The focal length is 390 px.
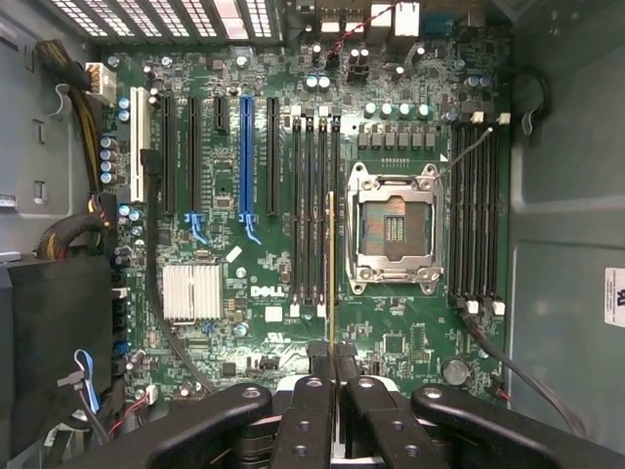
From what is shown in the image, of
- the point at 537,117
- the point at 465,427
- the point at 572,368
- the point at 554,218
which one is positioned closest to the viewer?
the point at 465,427

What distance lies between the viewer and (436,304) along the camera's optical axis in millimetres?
308

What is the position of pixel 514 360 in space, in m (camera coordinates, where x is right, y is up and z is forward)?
(0.160, -0.095, 0.301)

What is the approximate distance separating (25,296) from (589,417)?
318 mm

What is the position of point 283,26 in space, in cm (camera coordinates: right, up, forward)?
(-2.0, 15.8, 28.3)

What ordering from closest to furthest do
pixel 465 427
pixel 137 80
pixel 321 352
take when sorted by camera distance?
pixel 465 427 < pixel 321 352 < pixel 137 80

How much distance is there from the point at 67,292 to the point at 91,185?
0.102 m

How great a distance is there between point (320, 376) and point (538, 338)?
8.79 inches

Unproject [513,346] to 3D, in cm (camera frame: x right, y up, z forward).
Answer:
(16.0, -8.5, 30.3)

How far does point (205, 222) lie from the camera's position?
30.5 centimetres

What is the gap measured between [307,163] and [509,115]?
0.154 metres

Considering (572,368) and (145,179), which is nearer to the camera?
(572,368)

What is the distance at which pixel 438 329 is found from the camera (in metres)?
0.309

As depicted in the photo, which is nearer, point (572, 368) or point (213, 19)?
point (572, 368)

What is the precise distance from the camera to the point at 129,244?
1.001ft

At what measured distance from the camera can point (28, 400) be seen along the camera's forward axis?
0.201 meters

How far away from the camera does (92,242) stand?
0.902 feet

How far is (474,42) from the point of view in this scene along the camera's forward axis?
11.85 inches

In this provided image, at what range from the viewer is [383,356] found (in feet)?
1.016

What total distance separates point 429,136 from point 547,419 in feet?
0.716

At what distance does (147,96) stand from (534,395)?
0.364 meters

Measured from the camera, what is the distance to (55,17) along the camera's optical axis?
25.6 cm

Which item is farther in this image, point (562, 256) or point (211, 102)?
point (211, 102)
